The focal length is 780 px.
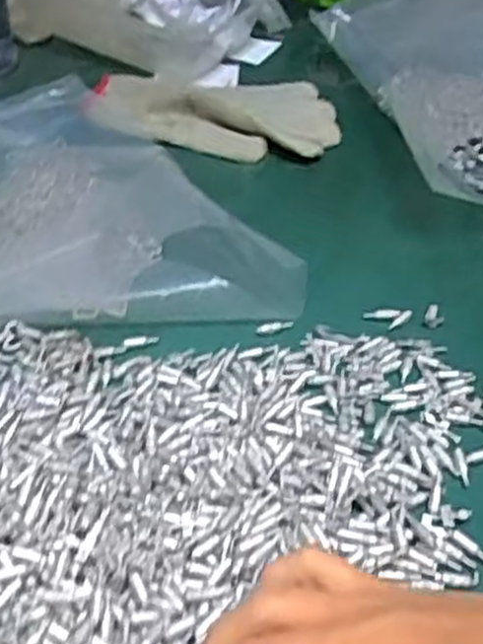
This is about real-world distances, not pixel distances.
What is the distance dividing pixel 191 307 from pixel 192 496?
125 millimetres

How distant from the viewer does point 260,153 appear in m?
0.582

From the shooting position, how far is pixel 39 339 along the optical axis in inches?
16.45

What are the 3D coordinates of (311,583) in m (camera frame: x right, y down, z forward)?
(0.024, 0.088, 0.270)

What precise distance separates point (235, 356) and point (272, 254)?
6.1cm

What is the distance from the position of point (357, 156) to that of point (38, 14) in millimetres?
348

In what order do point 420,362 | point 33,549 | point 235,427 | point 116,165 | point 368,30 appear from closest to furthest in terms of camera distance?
point 33,549 → point 235,427 → point 420,362 → point 116,165 → point 368,30

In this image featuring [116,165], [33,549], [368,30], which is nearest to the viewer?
[33,549]

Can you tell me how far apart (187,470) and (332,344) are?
11.6cm

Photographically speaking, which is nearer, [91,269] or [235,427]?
[235,427]

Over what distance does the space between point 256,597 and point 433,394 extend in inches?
6.93

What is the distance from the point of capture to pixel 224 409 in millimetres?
383

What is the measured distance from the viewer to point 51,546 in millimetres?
318

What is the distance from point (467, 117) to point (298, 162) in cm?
14.9

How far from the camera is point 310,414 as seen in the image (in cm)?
38.7

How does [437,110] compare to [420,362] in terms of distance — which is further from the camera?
[437,110]

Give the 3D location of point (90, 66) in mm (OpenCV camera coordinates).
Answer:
(-137, -231, 696)

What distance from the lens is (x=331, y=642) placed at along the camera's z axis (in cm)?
23.9

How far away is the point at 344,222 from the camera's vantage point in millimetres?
538

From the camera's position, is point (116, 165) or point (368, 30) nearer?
point (116, 165)

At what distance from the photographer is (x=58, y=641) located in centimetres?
29.1

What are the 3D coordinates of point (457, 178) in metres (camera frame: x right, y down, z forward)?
(0.156, -0.104, 0.559)

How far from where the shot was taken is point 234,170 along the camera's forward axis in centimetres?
57.7
